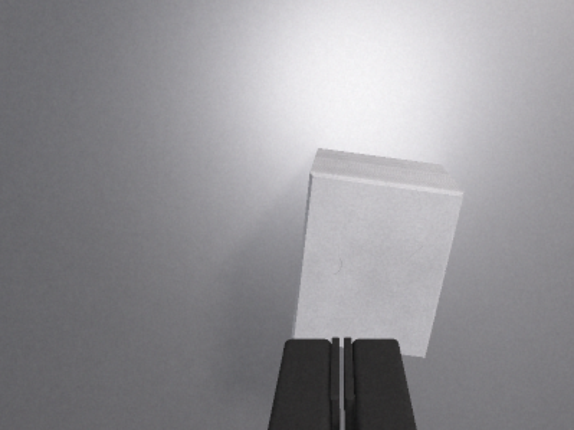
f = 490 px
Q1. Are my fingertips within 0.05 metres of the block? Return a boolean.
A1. false

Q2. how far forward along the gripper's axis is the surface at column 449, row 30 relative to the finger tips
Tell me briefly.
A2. Something like 0.114 metres.

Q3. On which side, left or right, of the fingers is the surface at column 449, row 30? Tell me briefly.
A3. Right!

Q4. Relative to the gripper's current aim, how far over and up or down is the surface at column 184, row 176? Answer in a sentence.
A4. The offset is 0.065 metres to the left and 0.016 metres up.

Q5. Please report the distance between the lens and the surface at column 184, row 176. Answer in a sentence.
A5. The camera is 0.201 metres from the surface at column 184, row 176.

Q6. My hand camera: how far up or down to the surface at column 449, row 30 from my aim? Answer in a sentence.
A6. Go 0.071 metres up.

